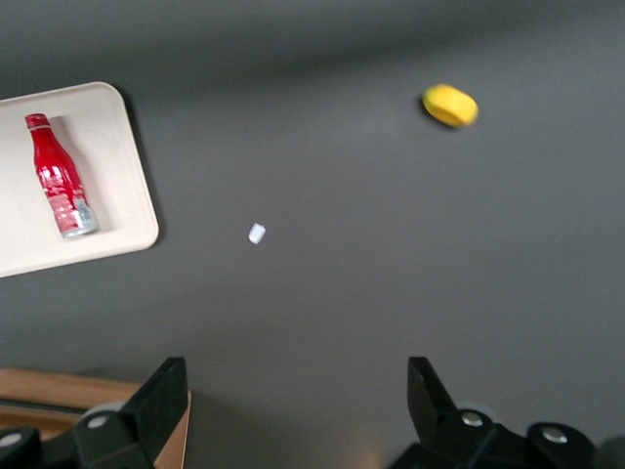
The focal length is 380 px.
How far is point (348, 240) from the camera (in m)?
0.65
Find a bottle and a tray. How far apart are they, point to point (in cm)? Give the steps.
Bottle: pixel (55, 168), depth: about 57.0 cm
Tray: pixel (88, 116), depth: about 59.1 cm
Offset across the image: about 9.4 cm
Depth offset = 59.1 - 57.0 = 2.1 cm
Straight-line distance = sqrt(offset across the image^2 + depth offset^2) = sqrt(9.4^2 + 2.1^2) = 9.6 cm
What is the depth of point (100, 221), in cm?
62.1
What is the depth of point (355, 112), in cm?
61.1
